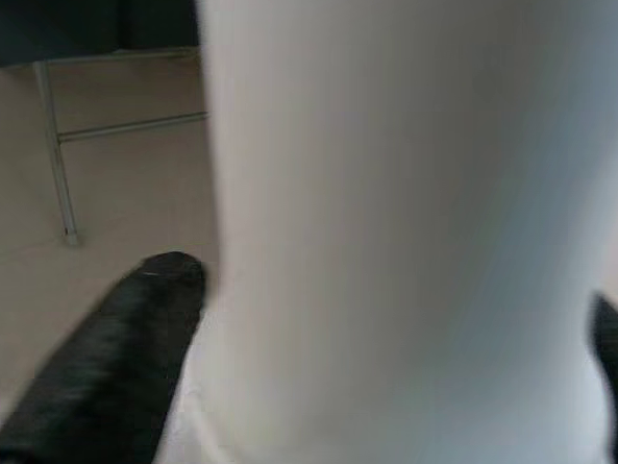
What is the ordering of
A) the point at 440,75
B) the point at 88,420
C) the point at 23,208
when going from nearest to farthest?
the point at 88,420 < the point at 440,75 < the point at 23,208

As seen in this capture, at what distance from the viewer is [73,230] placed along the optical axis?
0.826 metres

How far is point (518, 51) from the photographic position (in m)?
0.084

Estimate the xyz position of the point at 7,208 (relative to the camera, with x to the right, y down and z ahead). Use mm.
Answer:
(-581, -46, 800)

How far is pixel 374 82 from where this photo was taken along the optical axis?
90 millimetres

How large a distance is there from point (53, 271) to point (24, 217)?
0.123 meters

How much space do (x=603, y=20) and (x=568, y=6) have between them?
0.046 feet

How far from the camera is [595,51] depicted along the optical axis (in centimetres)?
9.4

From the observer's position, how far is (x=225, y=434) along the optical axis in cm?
7.4

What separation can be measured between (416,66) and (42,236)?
89.8 centimetres

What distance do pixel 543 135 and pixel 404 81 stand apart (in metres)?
0.040

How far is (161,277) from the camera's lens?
0.073m

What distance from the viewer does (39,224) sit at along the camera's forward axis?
2.649ft

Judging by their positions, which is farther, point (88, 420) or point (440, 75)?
point (440, 75)

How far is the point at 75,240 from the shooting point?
2.699 ft

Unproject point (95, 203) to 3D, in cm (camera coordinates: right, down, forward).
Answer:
(-44.3, -5.8, 86.4)

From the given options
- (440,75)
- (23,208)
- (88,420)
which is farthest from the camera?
(23,208)

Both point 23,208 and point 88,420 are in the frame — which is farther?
point 23,208

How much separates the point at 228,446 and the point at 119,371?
0.075ft

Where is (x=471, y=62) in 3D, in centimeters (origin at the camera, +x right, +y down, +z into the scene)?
(3.2, -3.4, 8.3)

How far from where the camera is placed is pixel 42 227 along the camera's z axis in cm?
80.9

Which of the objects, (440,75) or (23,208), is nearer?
(440,75)
